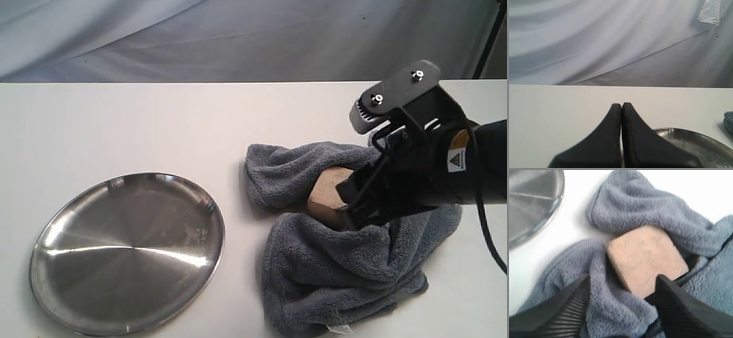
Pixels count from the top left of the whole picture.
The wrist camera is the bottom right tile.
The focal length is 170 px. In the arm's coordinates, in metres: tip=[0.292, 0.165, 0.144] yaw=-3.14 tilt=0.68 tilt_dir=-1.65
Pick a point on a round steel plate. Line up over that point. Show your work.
Round steel plate: pixel (530, 201)
Spot straight below the gripper: (615, 298)
Offset right in the picture ≈ -0.150 m
Offset up in the picture ≈ 0.163 m
Picture right, in the arm's axes = (cos(yaw), sin(yaw)) = (cos(-3.14), sin(-3.14)) = (-1.000, -0.002)
Picture up, in the arm's axes = (-sin(yaw), cos(yaw)) = (0.002, -1.000)
Move = offset right × picture right + offset up × picture up = -0.150 × (-1.000, -0.002) + 0.163 × (0.002, -1.000) = (0.150, -0.163) m
Target = tip + move = (0.292, 0.165) + (0.150, -0.163) = (0.442, 0.002) m
Distance to move = √(0.150² + (-0.163)²) = 0.222 m
Already lined up (within 0.02 m)? 0.222 ≥ 0.02, so no
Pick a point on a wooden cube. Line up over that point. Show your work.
Wooden cube: pixel (645, 259)
Spot straight below the gripper: (615, 298)
Offset right in the picture ≈ 0.036 m
Offset up in the picture ≈ 0.047 m
Picture right, in the arm's axes = (cos(yaw), sin(yaw)) = (cos(-3.14), sin(-3.14)) = (-1.000, -0.002)
Picture up, in the arm's axes = (-sin(yaw), cos(yaw)) = (0.002, -1.000)
Move = offset right × picture right + offset up × picture up = 0.036 × (-1.000, -0.002) + 0.047 × (0.002, -1.000) = (-0.036, -0.047) m
Target = tip + move = (0.292, 0.165) + (-0.036, -0.047) = (0.256, 0.118) m
Distance to move = √((-0.036)² + (-0.047)²) = 0.059 m
Already lined up (within 0.02 m)? 0.059 ≥ 0.02, so no
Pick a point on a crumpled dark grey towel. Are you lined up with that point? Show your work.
Crumpled dark grey towel: pixel (656, 205)
Spot straight below the gripper: (615, 298)
Offset right in the picture ≈ 0.054 m
Offset up in the picture ≈ 0.127 m
Picture right, in the arm's axes = (cos(yaw), sin(yaw)) = (cos(-3.14), sin(-3.14)) = (-1.000, -0.002)
Picture up, in the arm's axes = (-sin(yaw), cos(yaw)) = (0.002, -1.000)
Move = offset right × picture right + offset up × picture up = 0.054 × (-1.000, -0.002) + 0.127 × (0.002, -1.000) = (-0.054, -0.127) m
Target = tip + move = (0.292, 0.165) + (-0.054, -0.127) = (0.238, 0.038) m
Distance to move = √((-0.054)² + (-0.127)²) = 0.138 m
Lined up (within 0.02 m)? 0.138 ≥ 0.02, so no
